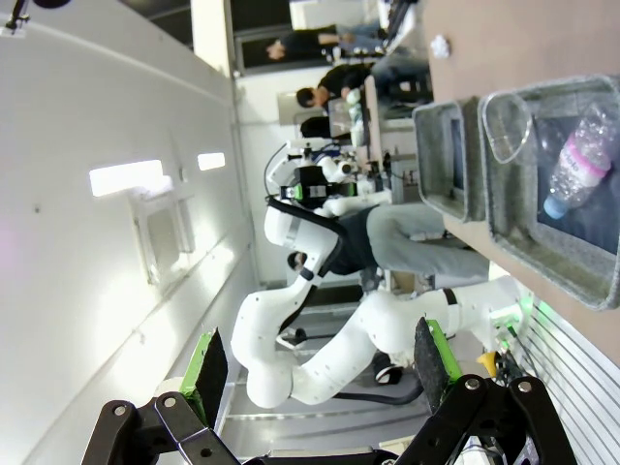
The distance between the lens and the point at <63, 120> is 1.78m.
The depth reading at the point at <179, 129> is 3.74m.
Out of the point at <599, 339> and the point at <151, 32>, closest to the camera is the point at <599, 339>.
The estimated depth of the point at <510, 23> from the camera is 0.42m.
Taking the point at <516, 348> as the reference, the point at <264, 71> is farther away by 5.40m.
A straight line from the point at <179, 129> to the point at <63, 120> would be 2.03m long.
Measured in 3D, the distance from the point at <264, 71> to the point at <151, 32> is 3.44m.
